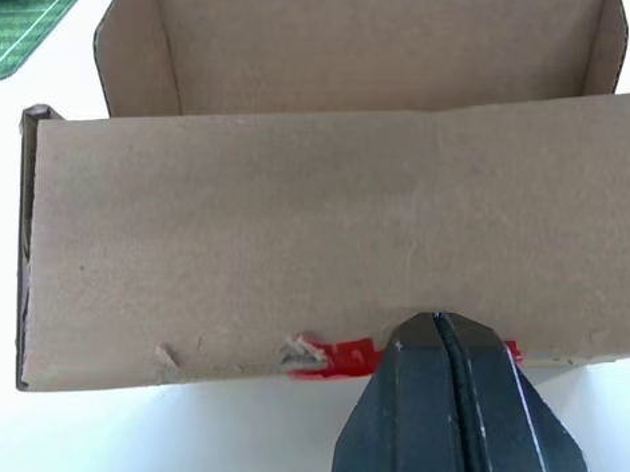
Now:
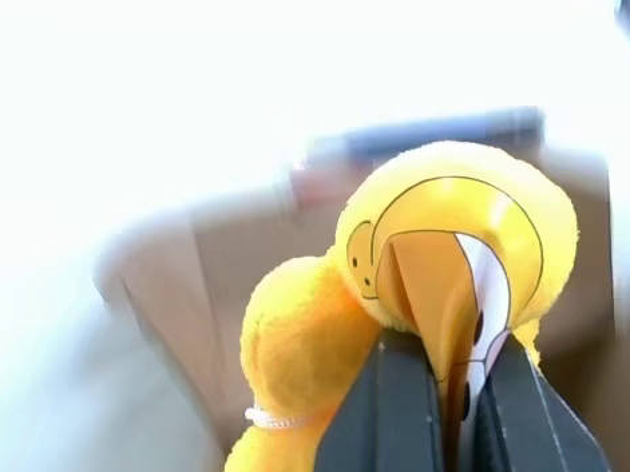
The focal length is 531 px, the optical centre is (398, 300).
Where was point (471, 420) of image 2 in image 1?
on the gripper
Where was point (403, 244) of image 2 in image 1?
moved
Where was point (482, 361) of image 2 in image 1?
moved
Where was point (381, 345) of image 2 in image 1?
on the gripper
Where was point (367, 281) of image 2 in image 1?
moved
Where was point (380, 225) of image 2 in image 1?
out of view
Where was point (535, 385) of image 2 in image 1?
on the gripper
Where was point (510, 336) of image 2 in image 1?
on the gripper
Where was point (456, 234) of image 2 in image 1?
moved
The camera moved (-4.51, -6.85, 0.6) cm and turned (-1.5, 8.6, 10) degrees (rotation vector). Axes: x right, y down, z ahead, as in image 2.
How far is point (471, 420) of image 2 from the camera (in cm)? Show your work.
In image 1: it moves with the camera, so can't triangulate
Depth by eye ~ 6.8 cm
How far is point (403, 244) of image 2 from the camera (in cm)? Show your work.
In image 1: it moved, so can't triangulate
Depth by eye ~ 7.7 cm
